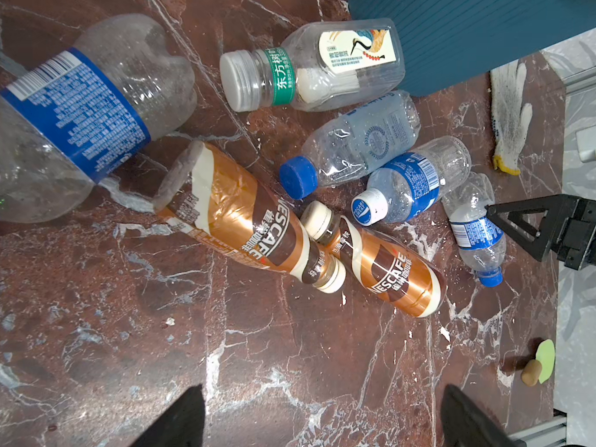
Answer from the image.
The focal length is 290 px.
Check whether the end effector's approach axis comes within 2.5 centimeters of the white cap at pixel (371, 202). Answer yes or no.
no
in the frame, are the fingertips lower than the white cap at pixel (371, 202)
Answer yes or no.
yes
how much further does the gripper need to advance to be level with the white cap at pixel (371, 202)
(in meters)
0.200
